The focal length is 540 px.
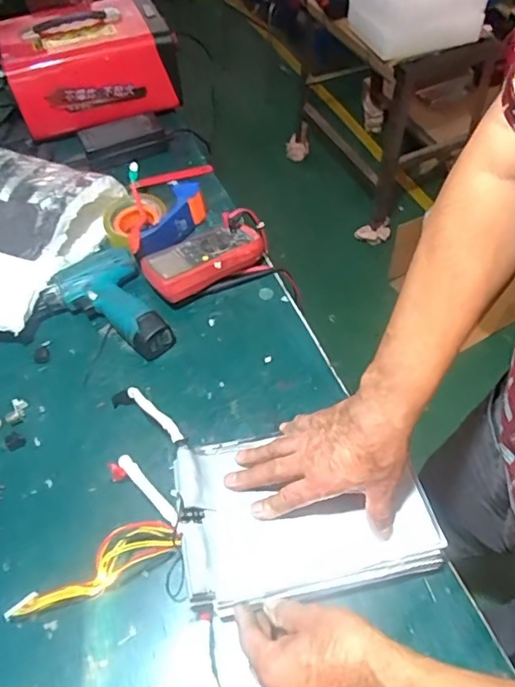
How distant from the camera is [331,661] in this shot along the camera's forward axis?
15.69 inches

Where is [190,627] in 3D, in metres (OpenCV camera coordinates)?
(-0.068, 0.287, 0.550)

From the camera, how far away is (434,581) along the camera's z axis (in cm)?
56.3

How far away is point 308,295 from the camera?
1788 mm

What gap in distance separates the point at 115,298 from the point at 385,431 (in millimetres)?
446

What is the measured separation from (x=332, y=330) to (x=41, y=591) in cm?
128.6

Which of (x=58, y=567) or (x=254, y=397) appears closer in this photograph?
(x=58, y=567)

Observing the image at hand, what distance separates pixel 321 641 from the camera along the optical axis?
0.410 metres

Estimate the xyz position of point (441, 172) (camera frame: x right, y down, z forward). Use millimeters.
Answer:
(736, -685, 2127)

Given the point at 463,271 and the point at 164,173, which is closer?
the point at 463,271

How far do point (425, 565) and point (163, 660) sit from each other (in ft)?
0.906

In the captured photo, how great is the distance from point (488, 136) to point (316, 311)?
1.378 meters

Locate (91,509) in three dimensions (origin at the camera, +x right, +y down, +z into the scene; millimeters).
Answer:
(-191, 189, 621)

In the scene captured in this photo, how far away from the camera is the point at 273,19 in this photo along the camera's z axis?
8.060 ft

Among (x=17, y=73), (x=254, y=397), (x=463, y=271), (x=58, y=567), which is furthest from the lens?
(x=17, y=73)

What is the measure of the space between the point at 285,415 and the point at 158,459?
164mm

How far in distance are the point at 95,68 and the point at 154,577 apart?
872 mm

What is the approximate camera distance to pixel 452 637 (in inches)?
20.83

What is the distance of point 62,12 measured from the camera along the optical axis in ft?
3.438

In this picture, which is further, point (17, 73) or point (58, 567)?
point (17, 73)

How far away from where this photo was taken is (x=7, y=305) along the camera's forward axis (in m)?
0.720

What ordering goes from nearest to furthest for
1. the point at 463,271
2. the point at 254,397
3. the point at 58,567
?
1. the point at 463,271
2. the point at 58,567
3. the point at 254,397

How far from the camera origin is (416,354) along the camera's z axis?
44.0 centimetres
